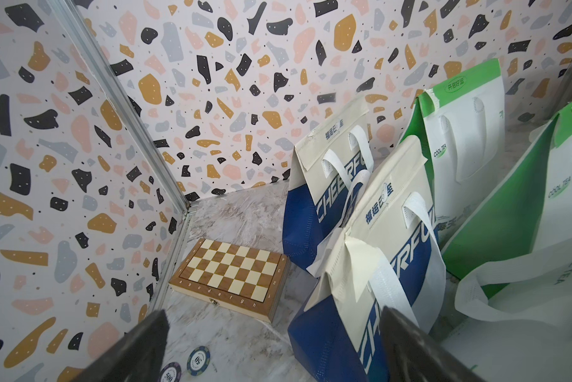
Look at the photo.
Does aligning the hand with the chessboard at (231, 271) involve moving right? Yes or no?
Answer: No
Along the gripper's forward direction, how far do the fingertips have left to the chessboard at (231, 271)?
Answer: Approx. 10.6 inches
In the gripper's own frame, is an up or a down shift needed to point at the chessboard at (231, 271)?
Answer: Down
